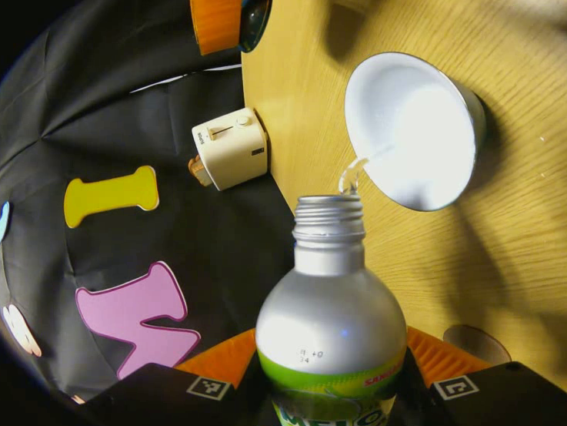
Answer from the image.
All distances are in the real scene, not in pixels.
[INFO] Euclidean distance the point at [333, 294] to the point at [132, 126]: 72 cm
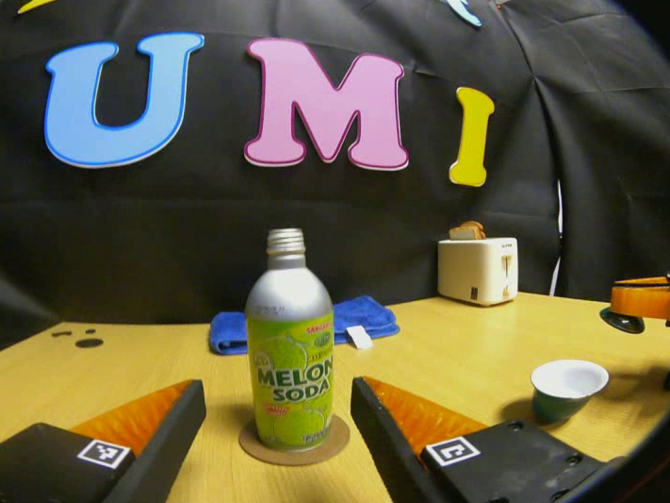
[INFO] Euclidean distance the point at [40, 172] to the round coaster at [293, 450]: 64 cm
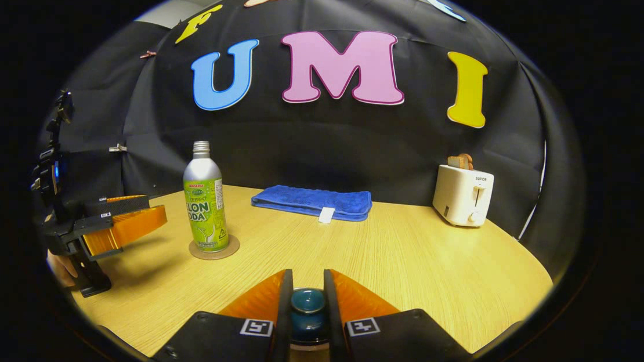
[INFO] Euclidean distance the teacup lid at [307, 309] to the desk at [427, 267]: 27 cm
